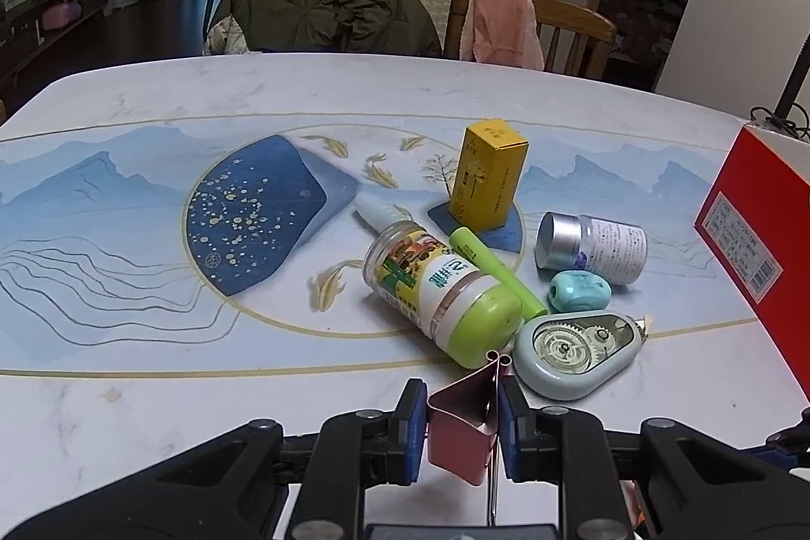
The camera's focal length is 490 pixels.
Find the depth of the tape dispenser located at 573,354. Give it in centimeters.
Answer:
The tape dispenser located at 573,354 lies at roughly 26.2 cm from the camera.
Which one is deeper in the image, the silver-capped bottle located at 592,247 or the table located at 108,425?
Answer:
Between the table located at 108,425 and the silver-capped bottle located at 592,247, the one lying at greater depth is the silver-capped bottle.
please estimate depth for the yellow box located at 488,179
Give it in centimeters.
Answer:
Along the camera's viewing axis, the yellow box located at 488,179 is 31.7 cm out.
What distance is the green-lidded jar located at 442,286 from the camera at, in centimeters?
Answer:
Relative to the camera, the green-lidded jar located at 442,286 sits at a depth of 24.1 cm.
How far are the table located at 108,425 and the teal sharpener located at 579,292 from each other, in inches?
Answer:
Taking depth into account, the table located at 108,425 and the teal sharpener located at 579,292 are 10.8 in apart.
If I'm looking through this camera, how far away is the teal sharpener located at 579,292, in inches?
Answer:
In this image, the depth of the teal sharpener located at 579,292 is roughly 11.4 in.
